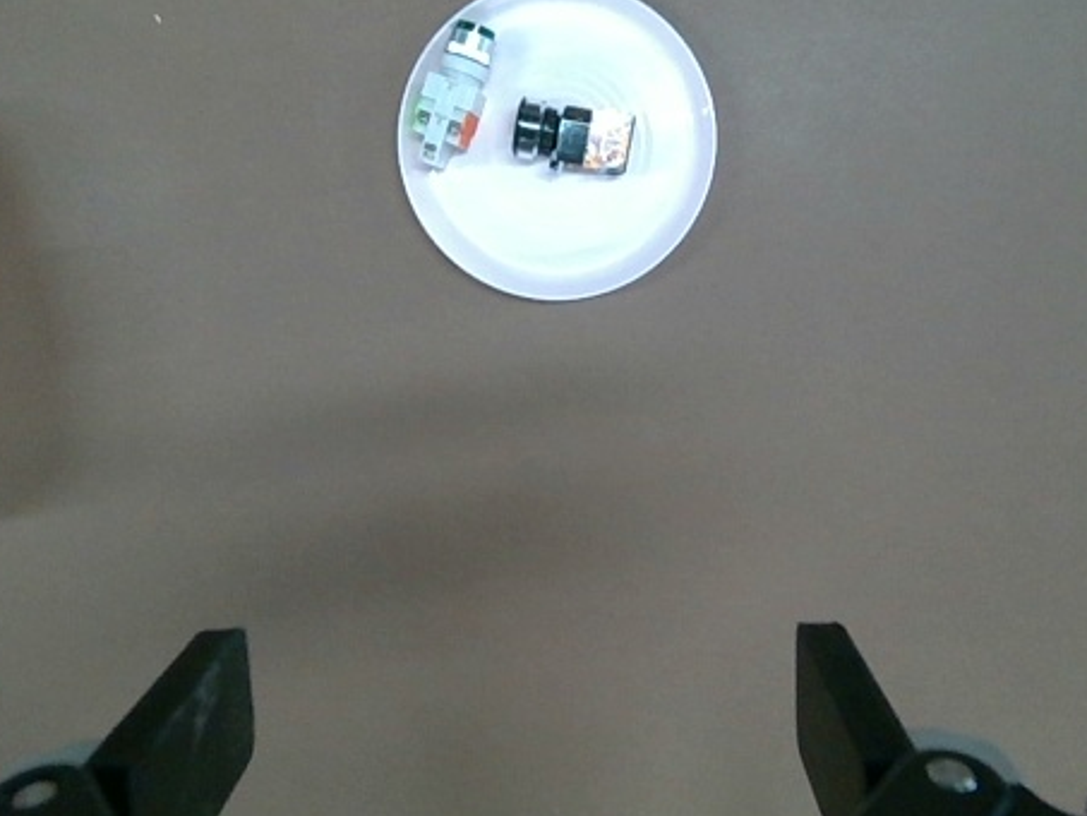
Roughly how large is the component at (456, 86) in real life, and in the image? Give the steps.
Real size ≈ 8.2 cm
Opposite edges: (429, 163), (479, 25)
Size in the image = √((479 - 429)² + (163 - 25)²) = 147 px
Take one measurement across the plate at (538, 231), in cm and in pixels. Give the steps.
Real size ≈ 18.2 cm
Opposite edges: (399, 139), (713, 139)
Size in the image = 713 - 399 = 314 px
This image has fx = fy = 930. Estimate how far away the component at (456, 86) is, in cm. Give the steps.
Distance = focal length × real size / size in the image = 930 × 8.2 / 147 = 51.9 cm
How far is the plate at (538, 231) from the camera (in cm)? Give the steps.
Distance = focal length × real size / size in the image = 930 × 18.2 / 314 = 53.9 cm
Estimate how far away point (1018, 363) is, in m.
0.555
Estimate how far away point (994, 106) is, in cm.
54.3
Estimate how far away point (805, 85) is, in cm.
54.5
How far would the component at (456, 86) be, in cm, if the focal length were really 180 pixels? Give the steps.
Distance = focal length × real size / size in the image = 180 × 8.2 / 147 = 10.0 cm
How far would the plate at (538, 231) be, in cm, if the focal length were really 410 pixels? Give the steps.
Distance = focal length × real size / size in the image = 410 × 18.2 / 314 = 23.8 cm
